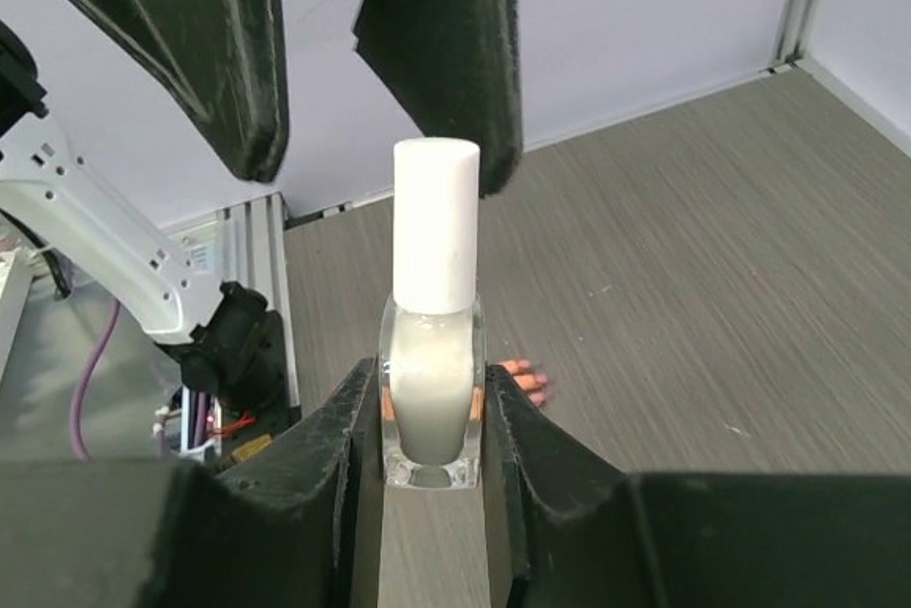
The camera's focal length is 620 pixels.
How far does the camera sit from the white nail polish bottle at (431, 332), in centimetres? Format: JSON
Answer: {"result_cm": 11.9}
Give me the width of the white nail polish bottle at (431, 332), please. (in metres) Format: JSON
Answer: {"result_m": 0.019}
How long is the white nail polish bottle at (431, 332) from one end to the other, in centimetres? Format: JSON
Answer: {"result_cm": 6.9}
